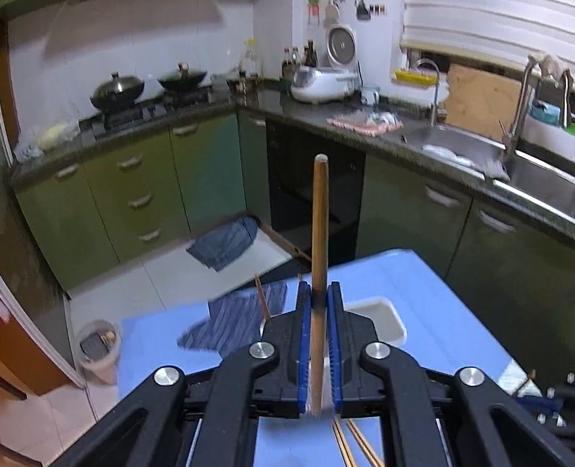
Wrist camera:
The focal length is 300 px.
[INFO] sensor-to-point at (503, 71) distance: 92.4 centimeters.
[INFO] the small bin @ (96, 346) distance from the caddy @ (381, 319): 123.2 centimeters.
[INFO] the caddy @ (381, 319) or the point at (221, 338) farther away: The point at (221, 338).
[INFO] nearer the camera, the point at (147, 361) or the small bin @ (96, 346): The point at (147, 361).
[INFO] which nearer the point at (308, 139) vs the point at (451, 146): The point at (451, 146).
